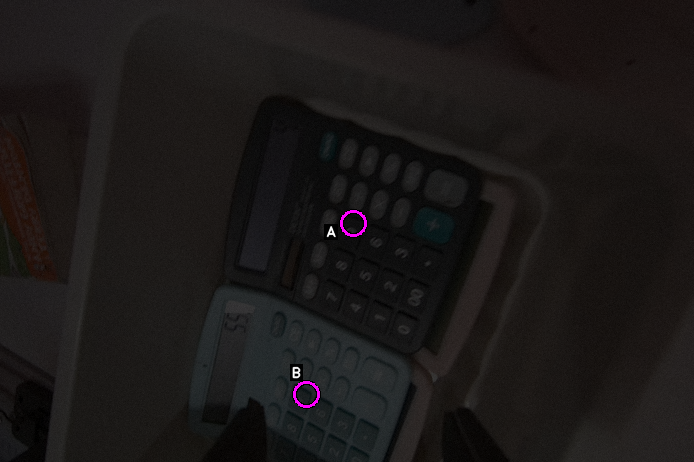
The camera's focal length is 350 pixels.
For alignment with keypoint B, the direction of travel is left.
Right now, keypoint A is 13.6 cm from the gripper tips.
